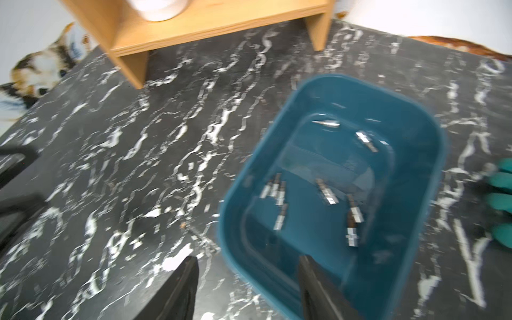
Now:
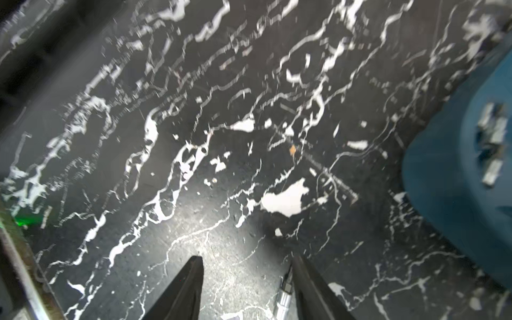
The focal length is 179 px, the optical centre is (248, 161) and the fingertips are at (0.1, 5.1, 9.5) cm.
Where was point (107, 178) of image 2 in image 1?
[56, 269]
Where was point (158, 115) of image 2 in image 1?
[96, 214]
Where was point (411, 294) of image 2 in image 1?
[250, 307]
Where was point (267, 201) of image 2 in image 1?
[166, 264]
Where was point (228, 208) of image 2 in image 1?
[141, 274]
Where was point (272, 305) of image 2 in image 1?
out of view
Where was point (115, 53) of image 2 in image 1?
[67, 175]
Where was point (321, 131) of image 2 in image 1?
[199, 210]
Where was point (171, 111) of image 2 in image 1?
[105, 210]
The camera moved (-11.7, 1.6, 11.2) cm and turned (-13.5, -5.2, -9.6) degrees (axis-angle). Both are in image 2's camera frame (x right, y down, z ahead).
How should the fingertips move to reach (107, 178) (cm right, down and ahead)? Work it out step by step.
Same point in image 1: (56, 269)
Lens distortion: small, but non-square pixels can throw off triangulation
Depth by eye: about 18.7 cm
Right of the camera: about -14.7 cm
Down from the camera: about 1.6 cm
From the fingertips = (right, down, depth) - fingertips = (-14.7, 1.6, 18.7) - (0.1, 5.1, 9.5) = (-14.8, -3.5, 9.2) cm
Between the fingers? no
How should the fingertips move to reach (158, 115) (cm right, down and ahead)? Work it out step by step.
Same point in image 1: (96, 214)
Lens distortion: small
With the camera's turn undone = (96, 214) rotated by (13.5, 5.2, 9.6) degrees = (122, 146)
Disparity in x = 122 - 158 = -36 px
Pixels from centre = 122 - 248 = -126 px
Depth = (focal length * move right - pixels from centre * move ahead) / disparity = (179 * (-11.7) - (-126) * 11.2) / (-36) = (-2094.3 - (-1411.2)) / (-36) = -683.1 / (-36) = 19.0 cm
Right of the camera: about -9.6 cm
Down from the camera: about -4.6 cm
From the fingertips = (right, down, depth) - fingertips = (-9.6, -4.6, 19.0) - (0.1, 5.1, 9.5) = (-9.7, -9.7, 9.5) cm
Between the fingers? no
